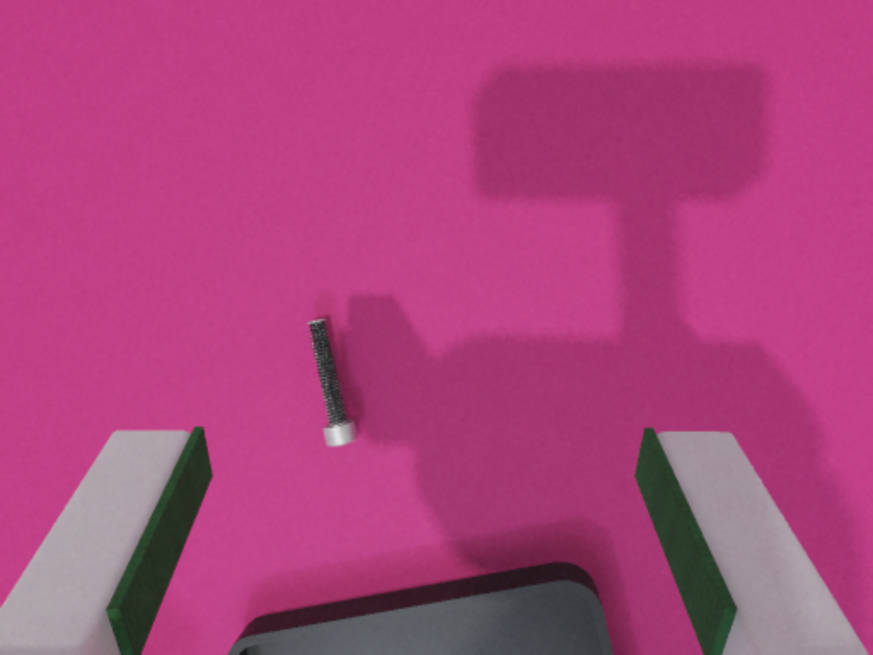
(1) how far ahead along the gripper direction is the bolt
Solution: 3.4 inches or so.
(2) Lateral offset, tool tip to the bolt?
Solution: 1.1 inches left, more or less.
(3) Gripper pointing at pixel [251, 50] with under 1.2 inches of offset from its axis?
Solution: no
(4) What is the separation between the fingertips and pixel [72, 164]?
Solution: Roughly 6.5 inches.
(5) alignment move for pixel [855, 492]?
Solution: Adjust 4.7 inches right and 2.8 inches down.
